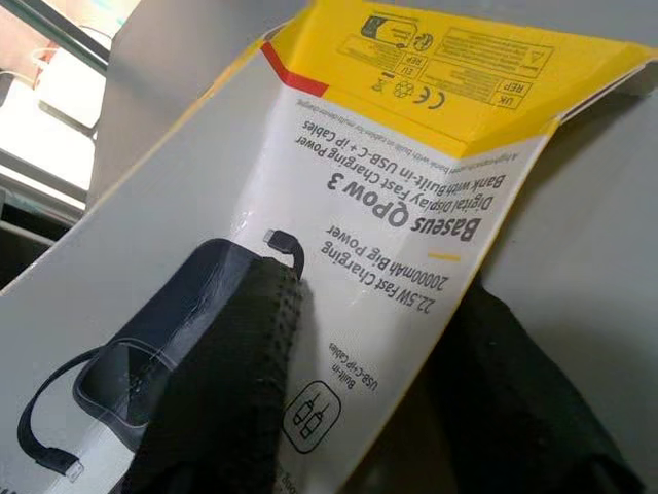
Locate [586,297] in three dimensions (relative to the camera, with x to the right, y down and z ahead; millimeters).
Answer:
(54, 12, 86)

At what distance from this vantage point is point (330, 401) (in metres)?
0.088

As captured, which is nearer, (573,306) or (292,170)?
(573,306)

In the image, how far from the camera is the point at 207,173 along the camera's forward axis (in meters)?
0.139

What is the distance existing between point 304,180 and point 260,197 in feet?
0.058

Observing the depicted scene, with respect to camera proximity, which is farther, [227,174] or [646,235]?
[227,174]

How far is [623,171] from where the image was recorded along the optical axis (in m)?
0.093

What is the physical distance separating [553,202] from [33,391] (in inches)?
5.57

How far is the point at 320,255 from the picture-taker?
0.116m

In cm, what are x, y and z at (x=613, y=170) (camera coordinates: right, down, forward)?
(6.5, -1.6, 9.4)

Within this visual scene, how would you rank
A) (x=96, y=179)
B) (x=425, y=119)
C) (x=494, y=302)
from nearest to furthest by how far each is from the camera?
(x=494, y=302)
(x=425, y=119)
(x=96, y=179)

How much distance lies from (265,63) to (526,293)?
12.3 cm

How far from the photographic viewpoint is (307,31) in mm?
156

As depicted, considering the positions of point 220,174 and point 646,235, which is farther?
point 220,174

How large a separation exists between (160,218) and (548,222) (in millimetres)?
111

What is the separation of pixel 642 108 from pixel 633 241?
0.033 metres

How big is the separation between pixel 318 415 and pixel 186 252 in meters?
0.068

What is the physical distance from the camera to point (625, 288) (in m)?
0.084

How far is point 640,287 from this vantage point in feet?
0.270

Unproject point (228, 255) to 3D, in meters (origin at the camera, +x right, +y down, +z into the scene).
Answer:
(-0.030, 0.004, 0.127)

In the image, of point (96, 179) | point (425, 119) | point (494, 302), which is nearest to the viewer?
point (494, 302)

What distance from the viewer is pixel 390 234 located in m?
0.105

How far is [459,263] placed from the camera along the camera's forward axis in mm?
84
